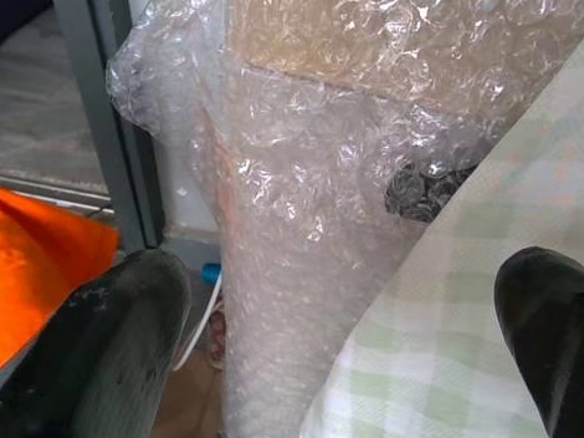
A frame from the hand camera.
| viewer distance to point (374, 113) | 15.8 cm. |
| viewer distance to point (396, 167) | 16.2 cm. |
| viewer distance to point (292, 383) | 26.1 cm. |
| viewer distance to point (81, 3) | 68.1 cm. |
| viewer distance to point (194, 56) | 17.4 cm. |
